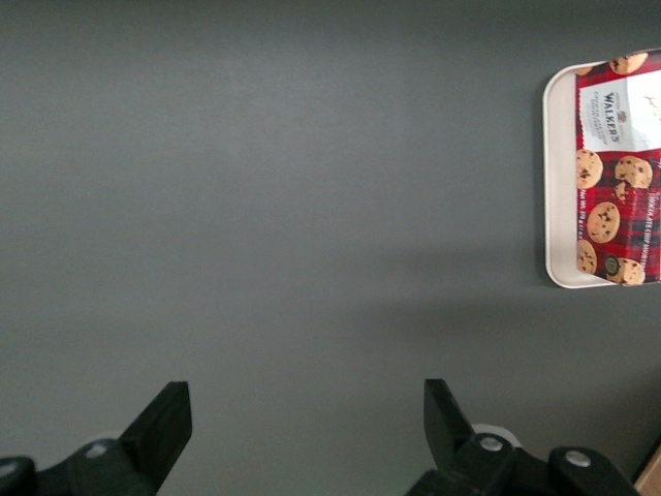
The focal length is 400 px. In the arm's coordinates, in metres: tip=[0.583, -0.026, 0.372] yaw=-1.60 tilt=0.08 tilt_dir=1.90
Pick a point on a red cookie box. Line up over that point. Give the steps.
Red cookie box: at (618, 184)
Where the gripper would land: (344, 239)
Offset right in the image ≈ 0.297 m
Offset up in the image ≈ 0.069 m
Image right, in the arm's axes = (cos(yaw), sin(yaw)) = (cos(-1.60), sin(-1.60)) = (-0.029, -1.000)
Image up, in the arm's axes = (-sin(yaw), cos(yaw)) = (1.000, -0.029)
Move = offset right × image right + offset up × image up = 0.297 × (-0.029, -1.000) + 0.069 × (1.000, -0.029) = (0.060, -0.299) m
Goal = tip + move = (0.583, -0.026) + (0.060, -0.299) = (0.643, -0.325) m
Distance to move = √(0.060² + (-0.299)²) = 0.305 m
Lined up to begin with (within 0.02 m)? 0.305 ≥ 0.02, so no
